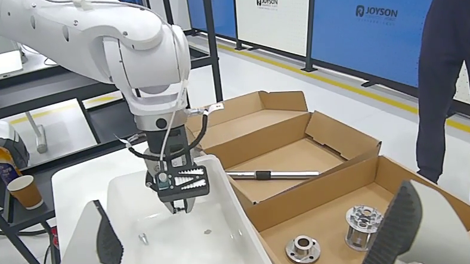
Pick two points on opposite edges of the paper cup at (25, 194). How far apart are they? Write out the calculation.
Real size ~ 11.0 cm
Edges: (17, 177), (33, 208)
Size in pixels = sqrt((33 - 17)**2 + (208 - 177)**2) = 35 px
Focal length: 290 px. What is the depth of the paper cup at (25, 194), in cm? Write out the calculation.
Distance = focal length * real size / size in pixels = 290 * 11.0 / 35 = 91.1 cm
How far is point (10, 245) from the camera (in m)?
1.257
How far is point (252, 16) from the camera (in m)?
3.282
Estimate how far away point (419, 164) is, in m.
1.284
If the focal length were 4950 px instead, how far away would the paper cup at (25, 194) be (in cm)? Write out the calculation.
Distance = focal length * real size / size in pixels = 4950 * 11.0 / 35 = 1555.7 cm
